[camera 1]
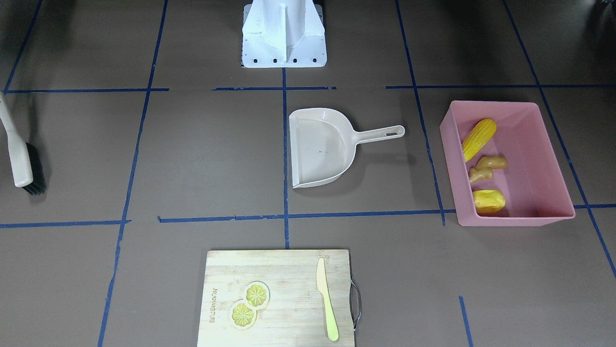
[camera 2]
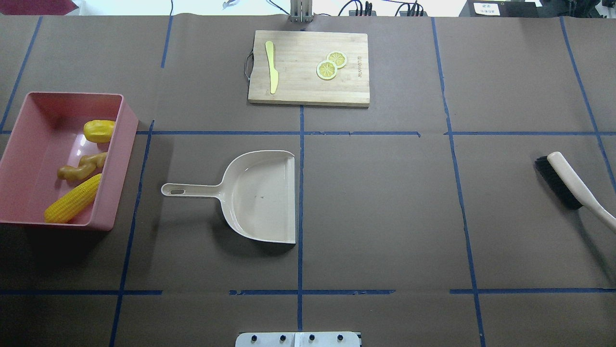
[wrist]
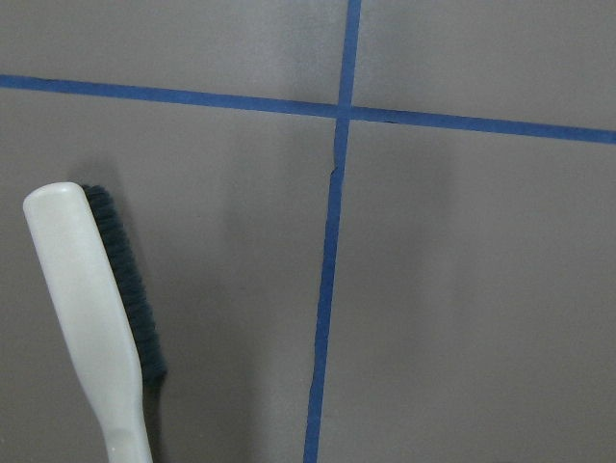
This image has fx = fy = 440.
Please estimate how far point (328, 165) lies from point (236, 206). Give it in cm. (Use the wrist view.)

7.5

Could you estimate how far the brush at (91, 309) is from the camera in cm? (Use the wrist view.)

28.7

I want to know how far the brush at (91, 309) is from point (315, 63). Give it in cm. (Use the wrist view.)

23.7

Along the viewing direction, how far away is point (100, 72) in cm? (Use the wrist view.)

34.1

